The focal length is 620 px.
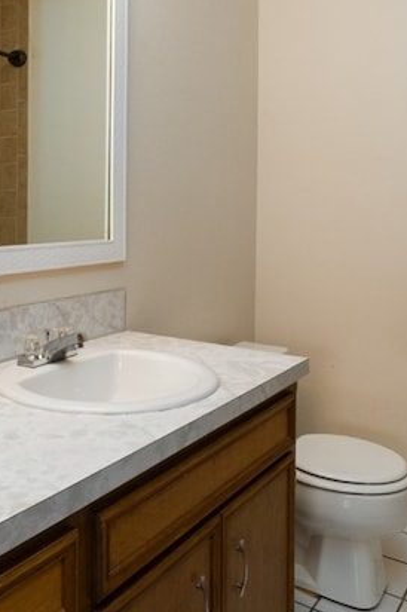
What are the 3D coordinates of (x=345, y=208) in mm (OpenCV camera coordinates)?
(545, -392, 2403)

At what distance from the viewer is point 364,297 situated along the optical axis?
7.95 feet

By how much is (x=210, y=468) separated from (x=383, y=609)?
44.6 inches

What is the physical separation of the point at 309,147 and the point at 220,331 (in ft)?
2.67

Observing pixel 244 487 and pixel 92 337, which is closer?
pixel 244 487

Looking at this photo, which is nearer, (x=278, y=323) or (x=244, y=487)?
(x=244, y=487)

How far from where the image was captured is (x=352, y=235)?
7.90ft

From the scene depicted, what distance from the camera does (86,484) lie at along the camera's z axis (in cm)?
89

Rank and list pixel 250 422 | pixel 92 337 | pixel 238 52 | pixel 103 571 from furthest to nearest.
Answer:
pixel 238 52
pixel 92 337
pixel 250 422
pixel 103 571

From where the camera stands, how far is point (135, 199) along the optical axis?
184 centimetres

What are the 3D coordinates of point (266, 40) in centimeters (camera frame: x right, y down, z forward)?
(26, -111, 244)

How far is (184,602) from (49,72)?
121cm

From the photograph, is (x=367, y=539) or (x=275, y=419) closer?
(x=275, y=419)

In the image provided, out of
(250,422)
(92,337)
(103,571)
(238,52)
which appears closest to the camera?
(103,571)

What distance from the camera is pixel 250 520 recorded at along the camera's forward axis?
4.60 feet

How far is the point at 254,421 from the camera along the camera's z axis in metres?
1.38

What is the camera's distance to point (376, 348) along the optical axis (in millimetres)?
2429

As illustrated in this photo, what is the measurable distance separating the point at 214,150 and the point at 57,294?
93 cm

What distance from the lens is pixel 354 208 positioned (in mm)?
2386

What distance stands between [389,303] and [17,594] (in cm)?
184

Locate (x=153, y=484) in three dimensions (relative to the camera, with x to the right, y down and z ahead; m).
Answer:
(-0.09, 0.28, 1.07)

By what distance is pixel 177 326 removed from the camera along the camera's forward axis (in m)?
2.10

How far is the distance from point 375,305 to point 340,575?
91 cm
